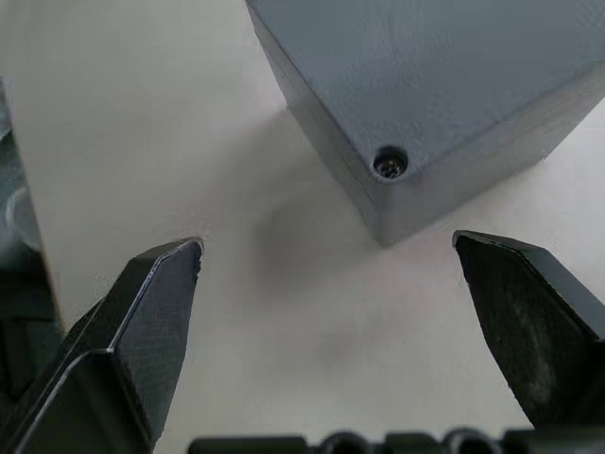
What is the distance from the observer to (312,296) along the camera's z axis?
0.400 ft

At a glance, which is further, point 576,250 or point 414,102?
point 576,250

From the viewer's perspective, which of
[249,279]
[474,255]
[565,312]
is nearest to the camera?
[565,312]

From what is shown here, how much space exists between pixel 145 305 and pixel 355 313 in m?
0.07

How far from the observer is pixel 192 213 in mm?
142

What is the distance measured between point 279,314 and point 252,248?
2.6 cm

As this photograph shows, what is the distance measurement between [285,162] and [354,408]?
0.286ft

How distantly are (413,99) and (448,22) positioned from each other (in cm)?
2.2

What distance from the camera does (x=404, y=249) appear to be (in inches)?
4.79

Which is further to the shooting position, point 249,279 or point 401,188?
point 249,279

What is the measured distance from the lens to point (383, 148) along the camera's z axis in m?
0.08

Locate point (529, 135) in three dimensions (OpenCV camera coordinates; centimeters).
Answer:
(5.7, -2.2, 9.1)

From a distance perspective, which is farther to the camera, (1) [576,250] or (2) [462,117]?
(1) [576,250]

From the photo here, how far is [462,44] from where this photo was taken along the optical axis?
0.08m

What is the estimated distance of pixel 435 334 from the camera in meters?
0.11

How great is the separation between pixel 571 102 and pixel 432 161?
42mm

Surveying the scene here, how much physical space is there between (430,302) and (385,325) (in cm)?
1.5

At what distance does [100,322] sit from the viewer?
0.06 meters

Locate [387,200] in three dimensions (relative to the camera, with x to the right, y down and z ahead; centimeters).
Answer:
(1.9, -0.5, 8.3)

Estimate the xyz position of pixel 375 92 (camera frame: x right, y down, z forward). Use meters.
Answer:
(0.016, -0.029, 0.081)

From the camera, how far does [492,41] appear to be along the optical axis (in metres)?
0.08

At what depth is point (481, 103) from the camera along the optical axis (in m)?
0.08

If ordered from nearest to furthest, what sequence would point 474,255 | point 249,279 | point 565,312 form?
point 565,312 < point 474,255 < point 249,279
